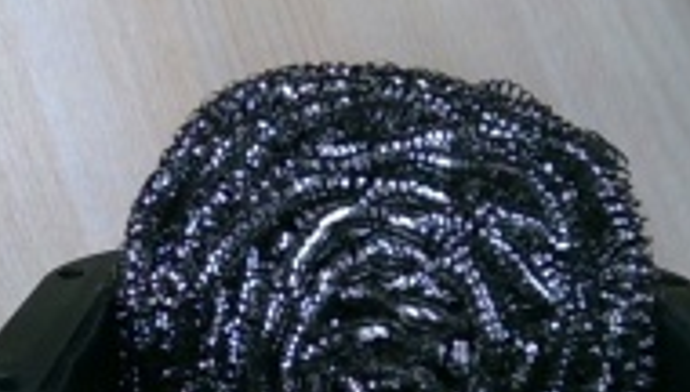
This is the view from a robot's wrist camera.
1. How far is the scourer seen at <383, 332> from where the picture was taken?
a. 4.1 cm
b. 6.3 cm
b
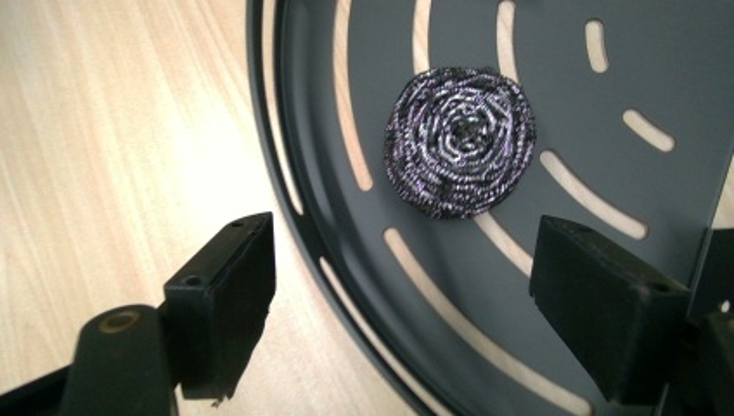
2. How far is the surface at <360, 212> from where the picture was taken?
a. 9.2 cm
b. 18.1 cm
b
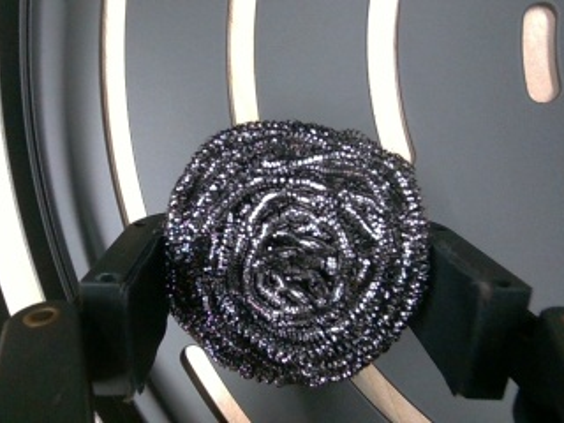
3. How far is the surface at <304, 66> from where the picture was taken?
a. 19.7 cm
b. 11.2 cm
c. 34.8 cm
b
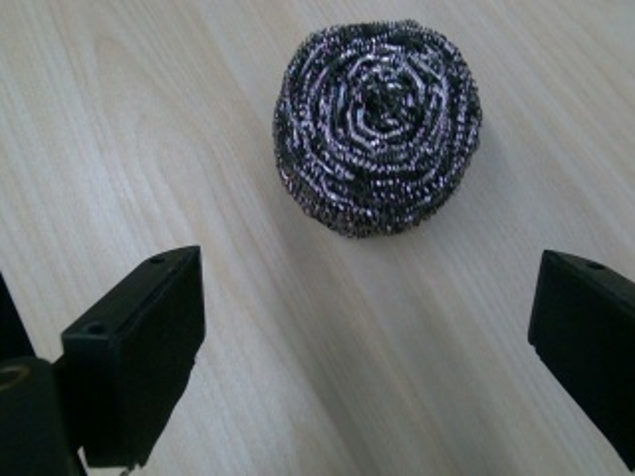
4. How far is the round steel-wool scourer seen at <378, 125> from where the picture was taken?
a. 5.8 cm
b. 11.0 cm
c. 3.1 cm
b
